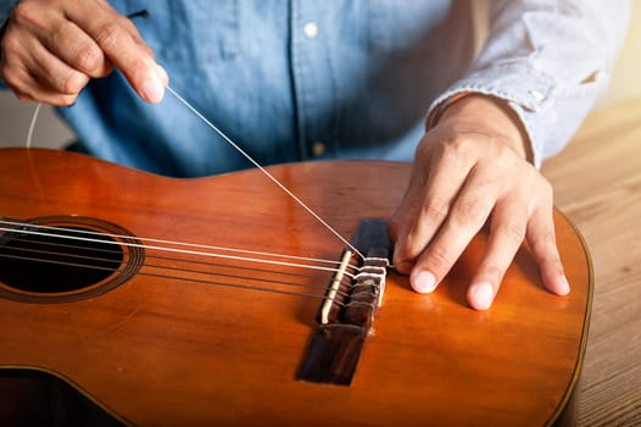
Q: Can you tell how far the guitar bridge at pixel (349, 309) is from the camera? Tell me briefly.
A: Estimated at 0.850 metres.
